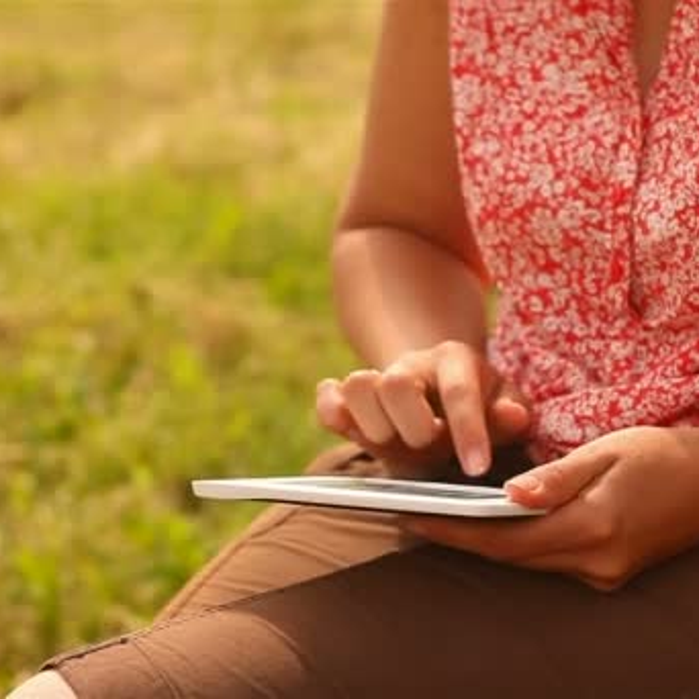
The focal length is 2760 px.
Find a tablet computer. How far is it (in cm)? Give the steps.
Location: (368, 493)
Edges: (193, 485), (540, 509)
Size in pixels = √((540 - 193)² + (509 - 485)²) = 348 px
Physical size ≈ 19.5 cm
Depth = focal length · physical size / size in pixels = 2760 · 19.5 / 348 = 154.7 cm
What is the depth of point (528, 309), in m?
1.754
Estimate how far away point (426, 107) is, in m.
1.850
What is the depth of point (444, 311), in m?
1.861
